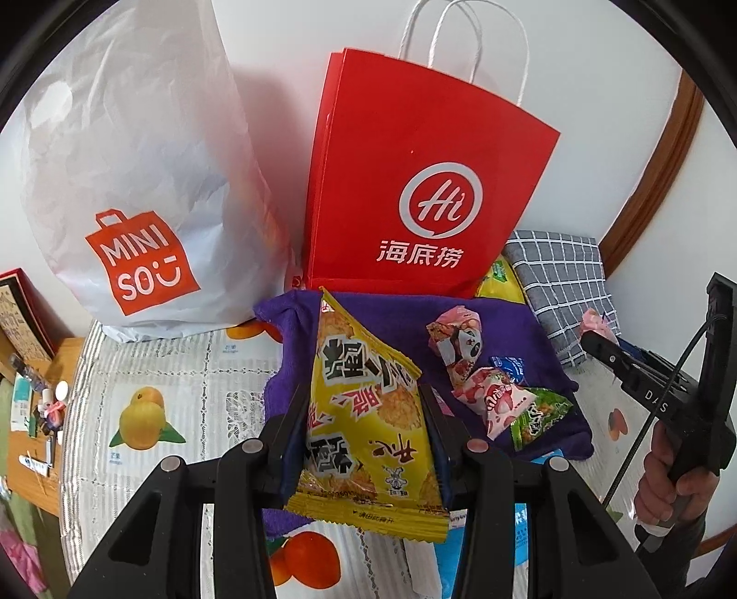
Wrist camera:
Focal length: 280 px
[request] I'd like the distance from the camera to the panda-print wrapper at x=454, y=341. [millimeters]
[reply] 276 millimeters from the camera.
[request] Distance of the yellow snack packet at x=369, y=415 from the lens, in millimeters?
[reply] The camera is 82 millimeters from the yellow snack packet at x=369, y=415.
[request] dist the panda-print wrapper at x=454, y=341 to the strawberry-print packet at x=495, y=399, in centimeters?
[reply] I get 7.4 centimeters.
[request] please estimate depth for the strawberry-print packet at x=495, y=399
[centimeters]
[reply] Estimated at 25.7 centimeters.
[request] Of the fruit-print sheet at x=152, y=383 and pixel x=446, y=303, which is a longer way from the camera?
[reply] Pixel x=446, y=303 is the more distant one.
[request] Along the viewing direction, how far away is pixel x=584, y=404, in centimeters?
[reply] Around 31.4 centimeters.
